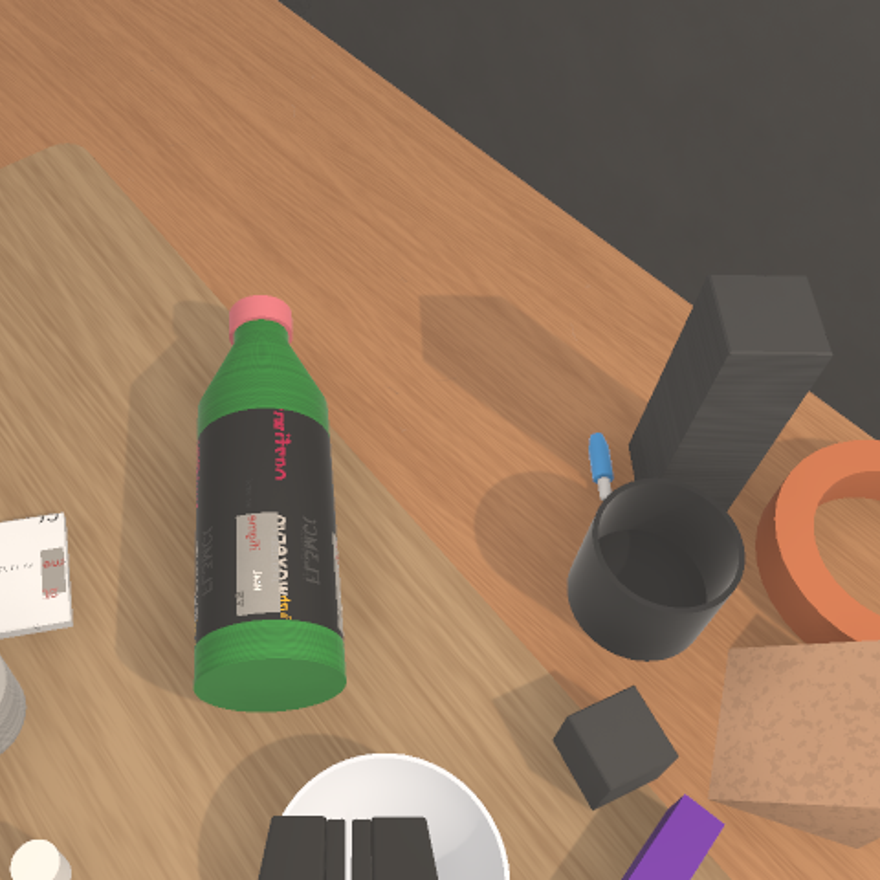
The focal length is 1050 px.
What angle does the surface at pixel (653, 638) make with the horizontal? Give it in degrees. 90
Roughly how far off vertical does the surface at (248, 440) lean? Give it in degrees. 79
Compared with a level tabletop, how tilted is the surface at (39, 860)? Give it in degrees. 0
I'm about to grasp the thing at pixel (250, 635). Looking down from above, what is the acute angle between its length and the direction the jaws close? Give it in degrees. 86
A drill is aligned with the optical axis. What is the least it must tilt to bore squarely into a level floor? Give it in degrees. 34
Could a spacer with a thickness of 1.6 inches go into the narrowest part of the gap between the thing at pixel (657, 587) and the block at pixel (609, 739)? no
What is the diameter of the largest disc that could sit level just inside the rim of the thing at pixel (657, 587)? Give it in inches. 2.2
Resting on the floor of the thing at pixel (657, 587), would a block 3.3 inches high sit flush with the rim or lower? no
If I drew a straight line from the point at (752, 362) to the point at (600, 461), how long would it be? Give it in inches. 4.5
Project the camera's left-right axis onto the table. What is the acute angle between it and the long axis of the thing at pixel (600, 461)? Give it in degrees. 87
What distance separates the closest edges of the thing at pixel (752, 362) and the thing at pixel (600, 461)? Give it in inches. 0.4
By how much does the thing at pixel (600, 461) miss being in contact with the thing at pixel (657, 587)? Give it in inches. 0.6
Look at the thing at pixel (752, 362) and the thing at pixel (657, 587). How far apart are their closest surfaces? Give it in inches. 0.4
